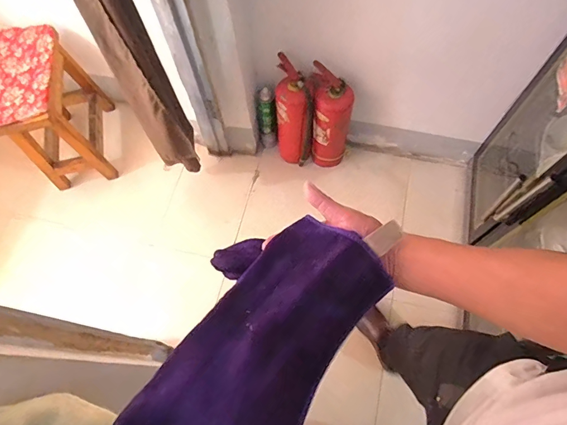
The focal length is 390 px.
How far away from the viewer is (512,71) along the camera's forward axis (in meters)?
1.16

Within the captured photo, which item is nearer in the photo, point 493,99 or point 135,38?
point 135,38

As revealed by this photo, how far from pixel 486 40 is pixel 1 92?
1.49 m

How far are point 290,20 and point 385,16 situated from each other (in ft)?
0.93

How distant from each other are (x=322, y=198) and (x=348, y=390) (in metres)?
1.03

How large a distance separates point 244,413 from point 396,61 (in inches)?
48.42

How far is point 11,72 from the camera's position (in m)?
1.27

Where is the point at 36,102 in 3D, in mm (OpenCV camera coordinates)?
(-768, -341, 1206)

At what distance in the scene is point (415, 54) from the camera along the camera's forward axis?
1250mm

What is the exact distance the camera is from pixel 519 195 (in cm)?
96.7

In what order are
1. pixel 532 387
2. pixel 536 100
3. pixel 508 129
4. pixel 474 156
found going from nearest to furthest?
pixel 532 387 < pixel 536 100 < pixel 508 129 < pixel 474 156

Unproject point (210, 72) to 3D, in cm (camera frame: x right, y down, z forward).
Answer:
(-22.9, -43.7, 121.1)

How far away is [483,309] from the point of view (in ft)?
1.27

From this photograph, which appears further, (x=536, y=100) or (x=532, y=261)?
(x=536, y=100)

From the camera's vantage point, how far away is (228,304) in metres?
0.40

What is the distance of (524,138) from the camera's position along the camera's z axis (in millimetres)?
1352

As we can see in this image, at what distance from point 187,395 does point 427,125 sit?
1374 millimetres

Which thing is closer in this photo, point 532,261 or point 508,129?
point 532,261

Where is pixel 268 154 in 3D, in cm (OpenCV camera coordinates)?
(-5.9, -23.4, 155.6)

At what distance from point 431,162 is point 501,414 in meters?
1.29

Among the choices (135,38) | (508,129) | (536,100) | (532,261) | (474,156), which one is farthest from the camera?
(474,156)

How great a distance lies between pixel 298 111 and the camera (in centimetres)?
131.5

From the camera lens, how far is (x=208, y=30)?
41.76 inches
